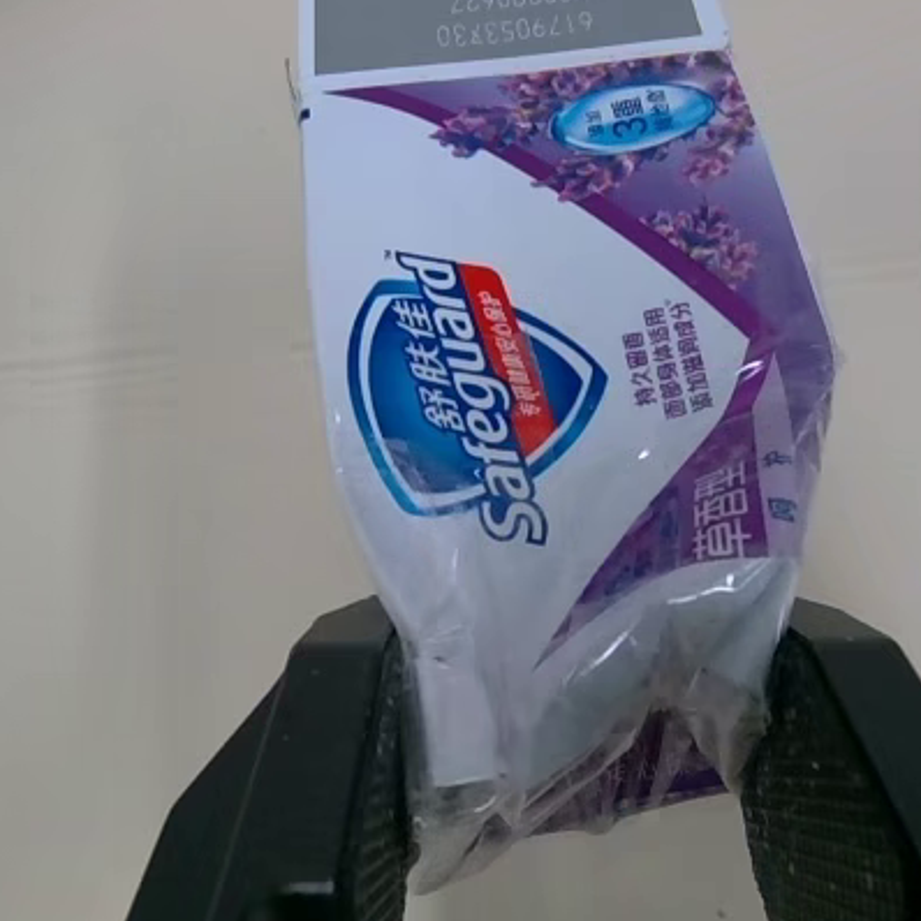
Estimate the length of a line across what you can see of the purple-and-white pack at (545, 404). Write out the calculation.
True size ≈ 5.3 cm
Opposite edges: (331, 447), (828, 349)
Size in pixels = √((828 − 331)² + (447 − 349)²) = 507 px
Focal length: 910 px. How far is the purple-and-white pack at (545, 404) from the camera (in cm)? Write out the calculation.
Depth = focal length × true size ÷ size in pixels = 910 × 5.3 ÷ 507 = 9.5 cm
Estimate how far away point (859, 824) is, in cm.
6.6
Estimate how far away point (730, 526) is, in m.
0.086
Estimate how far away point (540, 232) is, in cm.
10.2
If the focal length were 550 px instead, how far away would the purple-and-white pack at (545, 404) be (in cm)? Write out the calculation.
Depth = focal length × true size ÷ size in pixels = 550 × 5.3 ÷ 507 = 5.7 cm
